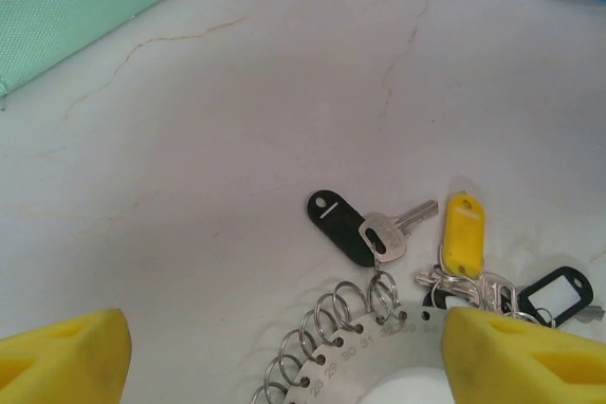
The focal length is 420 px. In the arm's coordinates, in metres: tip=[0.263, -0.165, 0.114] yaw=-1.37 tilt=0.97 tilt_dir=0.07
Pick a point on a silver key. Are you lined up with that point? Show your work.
Silver key: pixel (382, 233)
Spot straight below the gripper: (243, 367)
Gap right in the picture ≈ 0.069 m
Gap up in the picture ≈ 0.064 m
Picture right, in the arm's axes = (cos(yaw), sin(yaw)) = (cos(-1.37), sin(-1.37)) = (0.199, -0.980)
Picture up, in the arm's axes = (-sin(yaw), cos(yaw)) = (0.980, 0.199)
Move = gap right * picture right + gap up * picture up = 0.069 * (0.199, -0.980) + 0.064 * (0.980, 0.199) = (0.076, -0.055) m
New position = tip + move = (0.263, -0.165) + (0.076, -0.055) = (0.339, -0.220) m
Distance to move = sqrt(0.076^2 + (-0.055)^2) = 0.094 m
Lined up (within 0.02 m)? 0.094 >= 0.02, so no
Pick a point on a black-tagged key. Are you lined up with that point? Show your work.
Black-tagged key: pixel (331, 213)
Spot straight below the gripper: (243, 367)
Gap right in the picture ≈ 0.042 m
Gap up in the picture ≈ 0.073 m
Picture right, in the arm's axes = (cos(yaw), sin(yaw)) = (cos(-1.37), sin(-1.37)) = (0.199, -0.980)
Picture up, in the arm's axes = (-sin(yaw), cos(yaw)) = (0.980, 0.199)
Move = gap right * picture right + gap up * picture up = 0.042 * (0.199, -0.980) + 0.073 * (0.980, 0.199) = (0.080, -0.027) m
New position = tip + move = (0.263, -0.165) + (0.080, -0.027) = (0.343, -0.192) m
Distance to move = sqrt(0.080^2 + (-0.027)^2) = 0.084 m
Lined up (within 0.02 m)? 0.084 >= 0.02, so no
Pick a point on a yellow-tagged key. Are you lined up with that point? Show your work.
Yellow-tagged key: pixel (464, 213)
Spot straight below the gripper: (243, 367)
Gap right in the picture ≈ 0.118 m
Gap up in the picture ≈ 0.077 m
Picture right, in the arm's axes = (cos(yaw), sin(yaw)) = (cos(-1.37), sin(-1.37)) = (0.199, -0.980)
Picture up, in the arm's axes = (-sin(yaw), cos(yaw)) = (0.980, 0.199)
Move = gap right * picture right + gap up * picture up = 0.118 * (0.199, -0.980) + 0.077 * (0.980, 0.199) = (0.099, -0.100) m
New position = tip + move = (0.263, -0.165) + (0.099, -0.100) = (0.362, -0.265) m
Distance to move = sqrt(0.099^2 + (-0.100)^2) = 0.141 m
Lined up (within 0.02 m)? 0.141 >= 0.02, so no
